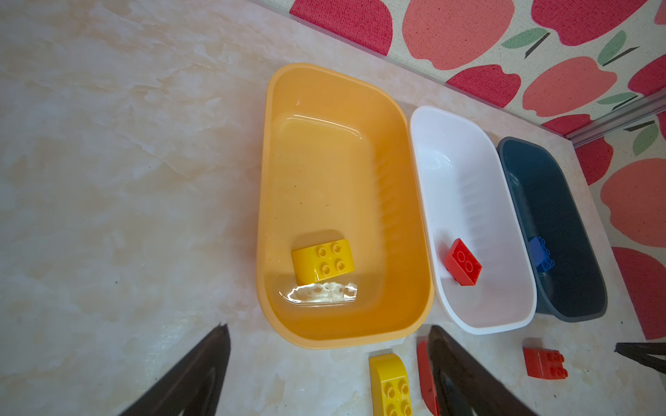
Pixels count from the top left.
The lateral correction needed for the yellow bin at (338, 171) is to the right.
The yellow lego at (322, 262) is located 14 centimeters from the end effector's fingertips.
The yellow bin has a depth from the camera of 29 centimeters.
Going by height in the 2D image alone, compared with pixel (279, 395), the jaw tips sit higher.
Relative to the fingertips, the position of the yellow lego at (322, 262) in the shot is higher.
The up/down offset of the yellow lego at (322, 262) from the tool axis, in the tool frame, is 6 centimeters down.
